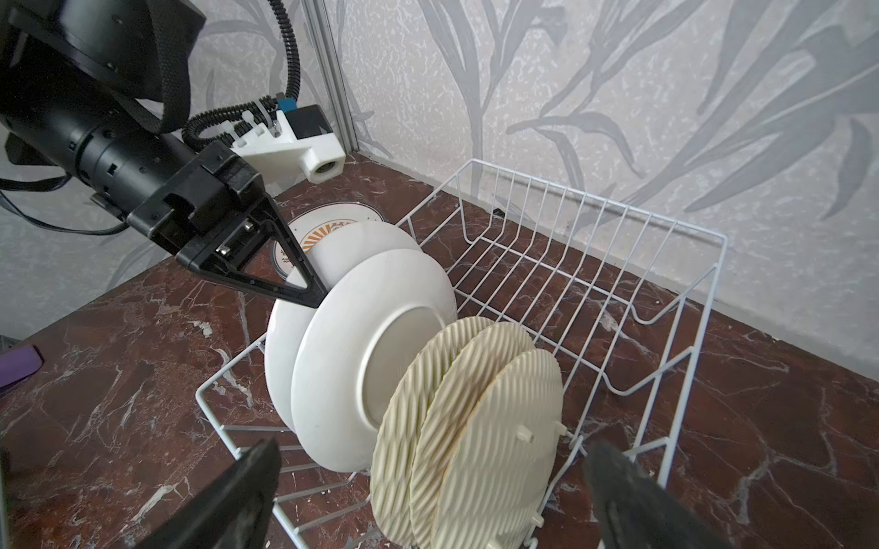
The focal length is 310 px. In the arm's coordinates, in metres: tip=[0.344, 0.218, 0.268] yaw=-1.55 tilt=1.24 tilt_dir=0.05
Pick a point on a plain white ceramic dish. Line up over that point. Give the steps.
Plain white ceramic dish: at (389, 305)
Going straight down, the gripper lands at: (448, 523)
Gap right in the image ≈ -0.043 m
Gap up in the image ≈ 0.133 m
Image right, in the arm's axes = (cos(yaw), sin(yaw)) = (cos(-1.55), sin(-1.55)) = (0.021, -1.000)
Image up, in the arm's axes = (-sin(yaw), cos(yaw)) = (1.000, 0.021)
Move = gap right * image right + gap up * image up = -0.043 * (0.021, -1.000) + 0.133 * (1.000, 0.021) = (0.132, 0.046) m
New position = tip + move = (0.344, 0.218) + (0.132, 0.046) = (0.476, 0.264) m
Length of the move = sqrt(0.132^2 + 0.046^2) = 0.140 m
Lined up to begin with (within 0.02 m)? 0.140 >= 0.02, so no
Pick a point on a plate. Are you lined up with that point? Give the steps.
Plate: at (413, 395)
Going straight down, the gripper lands at: (448, 523)
Gap right in the image ≈ -0.020 m
Gap up in the image ≈ 0.061 m
Image right, in the arm's axes = (cos(yaw), sin(yaw)) = (cos(-1.55), sin(-1.55)) = (0.021, -1.000)
Image up, in the arm's axes = (-sin(yaw), cos(yaw)) = (1.000, 0.021)
Move = gap right * image right + gap up * image up = -0.020 * (0.021, -1.000) + 0.061 * (1.000, 0.021) = (0.061, 0.021) m
New position = tip + move = (0.344, 0.218) + (0.061, 0.021) = (0.405, 0.239) m
Length of the move = sqrt(0.061^2 + 0.021^2) = 0.065 m
Lined up (within 0.02 m)? 0.065 >= 0.02, so no
